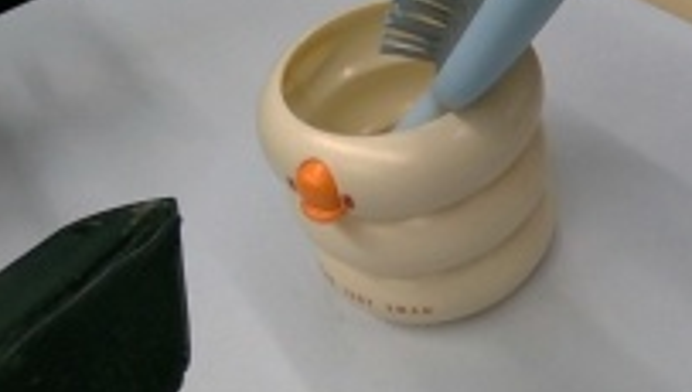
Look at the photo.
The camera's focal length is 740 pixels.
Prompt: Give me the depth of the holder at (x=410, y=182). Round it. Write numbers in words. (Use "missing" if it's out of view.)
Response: twenty-three centimetres

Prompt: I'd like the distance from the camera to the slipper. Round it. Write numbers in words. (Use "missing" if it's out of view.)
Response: missing

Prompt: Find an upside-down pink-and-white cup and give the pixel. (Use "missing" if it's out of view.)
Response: missing

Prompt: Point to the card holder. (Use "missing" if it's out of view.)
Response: missing

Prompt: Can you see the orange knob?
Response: yes

